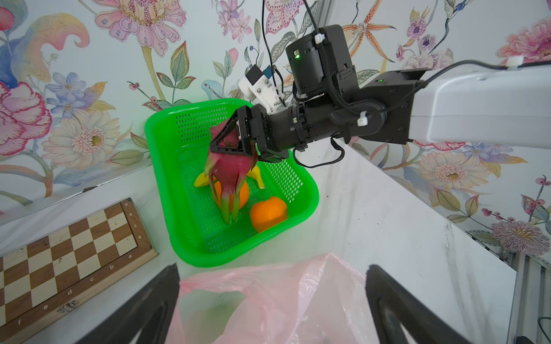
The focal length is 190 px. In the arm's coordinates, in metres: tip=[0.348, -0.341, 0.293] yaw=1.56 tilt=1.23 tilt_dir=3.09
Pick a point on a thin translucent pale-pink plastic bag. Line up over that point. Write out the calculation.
Thin translucent pale-pink plastic bag: pixel (305, 302)
Spot straight below the gripper: (254, 321)
Offset right in the image ≈ 0.044 m
Offset up in the image ≈ 0.010 m
Image right, in the arm's axes = (cos(yaw), sin(yaw)) = (cos(1.56), sin(1.56)) = (0.011, 1.000)
Image up, in the arm's axes = (-sin(yaw), cos(yaw)) = (-1.000, 0.011)
Move = offset right × image right + offset up × image up = 0.044 × (0.011, 1.000) + 0.010 × (-1.000, 0.011) = (-0.010, 0.044) m
Goal = tip + move = (0.348, -0.341) + (-0.010, 0.044) = (0.338, -0.297) m
Distance to move = √((-0.010)² + 0.044²) = 0.045 m
Already lined up (within 0.02 m)? 0.045 ≥ 0.02, so no
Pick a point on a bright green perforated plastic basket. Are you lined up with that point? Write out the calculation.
Bright green perforated plastic basket: pixel (207, 242)
Spot straight below the gripper: (254, 321)
Offset right in the image ≈ -0.088 m
Offset up in the image ≈ 0.133 m
Image right, in the arm's axes = (cos(yaw), sin(yaw)) = (cos(1.56), sin(1.56)) = (0.011, 1.000)
Image up, in the arm's axes = (-sin(yaw), cos(yaw)) = (-1.000, 0.011)
Move = offset right × image right + offset up × image up = -0.088 × (0.011, 1.000) + 0.133 × (-1.000, 0.011) = (-0.134, -0.087) m
Goal = tip + move = (0.348, -0.341) + (-0.134, -0.087) = (0.214, -0.428) m
Distance to move = √((-0.134)² + (-0.087)²) = 0.160 m
Lined up (within 0.02 m)? 0.160 ≥ 0.02, so no
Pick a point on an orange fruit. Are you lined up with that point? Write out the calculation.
Orange fruit: pixel (268, 211)
Spot straight below the gripper: (254, 321)
Offset right in the image ≈ 0.022 m
Offset up in the image ≈ 0.162 m
Image right, in the arm's axes = (cos(yaw), sin(yaw)) = (cos(1.56), sin(1.56)) = (0.011, 1.000)
Image up, in the arm's axes = (-sin(yaw), cos(yaw)) = (-1.000, 0.011)
Move = offset right × image right + offset up × image up = 0.022 × (0.011, 1.000) + 0.162 × (-1.000, 0.011) = (-0.162, 0.024) m
Goal = tip + move = (0.348, -0.341) + (-0.162, 0.024) = (0.186, -0.317) m
Distance to move = √((-0.162)² + 0.024²) = 0.164 m
Lined up (within 0.02 m)? 0.164 ≥ 0.02, so no
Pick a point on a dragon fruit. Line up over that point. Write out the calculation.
Dragon fruit: pixel (228, 167)
Spot straight below the gripper: (254, 321)
Offset right in the image ≈ -0.052 m
Offset up in the image ≈ 0.188 m
Image right, in the arm's axes = (cos(yaw), sin(yaw)) = (cos(1.56), sin(1.56)) = (0.011, 1.000)
Image up, in the arm's axes = (-sin(yaw), cos(yaw)) = (-1.000, 0.011)
Move = offset right × image right + offset up × image up = -0.052 × (0.011, 1.000) + 0.188 × (-1.000, 0.011) = (-0.189, -0.050) m
Goal = tip + move = (0.348, -0.341) + (-0.189, -0.050) = (0.159, -0.391) m
Distance to move = √((-0.189)² + (-0.050)²) = 0.196 m
Already lined up (within 0.02 m)? 0.196 ≥ 0.02, so no
